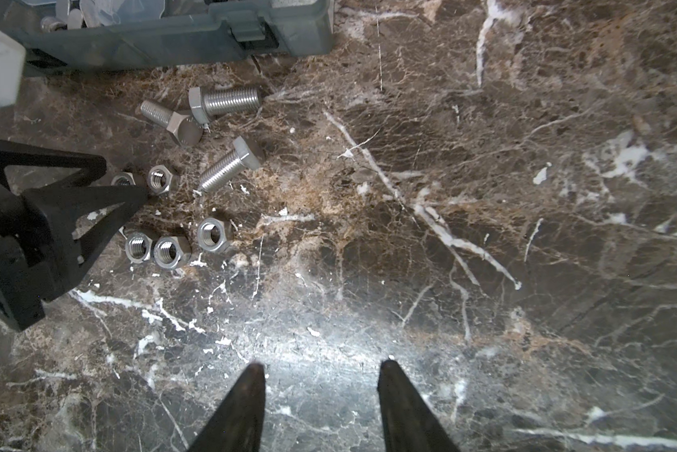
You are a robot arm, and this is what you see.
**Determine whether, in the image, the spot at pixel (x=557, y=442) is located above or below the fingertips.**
below

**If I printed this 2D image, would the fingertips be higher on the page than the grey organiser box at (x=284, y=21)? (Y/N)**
N

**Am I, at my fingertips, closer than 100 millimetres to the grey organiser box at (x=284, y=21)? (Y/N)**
N

